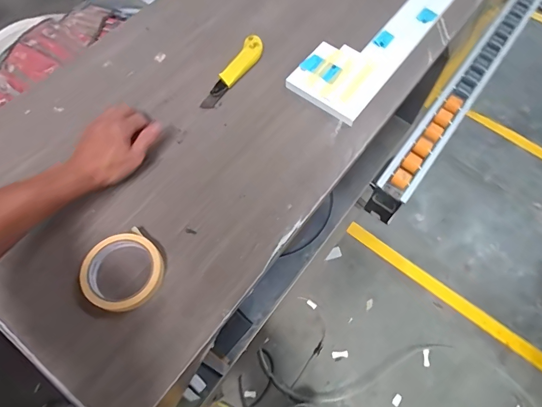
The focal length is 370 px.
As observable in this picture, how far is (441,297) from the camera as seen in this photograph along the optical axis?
134.5 cm

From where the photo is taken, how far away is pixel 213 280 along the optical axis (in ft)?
1.671

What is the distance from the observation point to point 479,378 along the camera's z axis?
1.267 meters

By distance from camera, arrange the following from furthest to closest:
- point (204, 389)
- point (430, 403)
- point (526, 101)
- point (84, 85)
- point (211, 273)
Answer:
point (526, 101)
point (430, 403)
point (204, 389)
point (84, 85)
point (211, 273)

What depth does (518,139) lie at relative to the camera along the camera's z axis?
1.616 metres

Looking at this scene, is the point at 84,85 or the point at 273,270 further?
the point at 273,270

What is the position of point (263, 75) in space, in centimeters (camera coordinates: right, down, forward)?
(-1.2, -22.4, 65.7)

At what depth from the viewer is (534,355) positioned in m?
1.325

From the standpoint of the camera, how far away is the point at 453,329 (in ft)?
4.306

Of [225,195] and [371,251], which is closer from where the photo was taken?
[225,195]

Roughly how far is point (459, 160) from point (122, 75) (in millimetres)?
1536

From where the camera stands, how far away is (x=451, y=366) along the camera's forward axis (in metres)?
1.272

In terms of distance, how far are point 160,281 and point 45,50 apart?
2.576ft

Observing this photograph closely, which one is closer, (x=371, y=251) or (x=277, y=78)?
(x=277, y=78)

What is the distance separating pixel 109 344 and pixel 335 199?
0.687 metres

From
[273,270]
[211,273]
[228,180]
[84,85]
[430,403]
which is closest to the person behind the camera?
[211,273]

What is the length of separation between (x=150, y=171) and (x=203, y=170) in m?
0.080

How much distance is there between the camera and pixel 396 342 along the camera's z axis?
130.5cm

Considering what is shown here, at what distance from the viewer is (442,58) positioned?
89.3 centimetres

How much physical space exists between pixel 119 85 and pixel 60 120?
10.8 centimetres

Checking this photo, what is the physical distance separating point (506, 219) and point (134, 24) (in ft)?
5.135

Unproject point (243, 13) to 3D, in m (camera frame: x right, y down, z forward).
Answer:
(-0.051, -0.358, 0.710)

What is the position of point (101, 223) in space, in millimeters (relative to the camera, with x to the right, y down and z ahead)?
(-236, 28, 539)
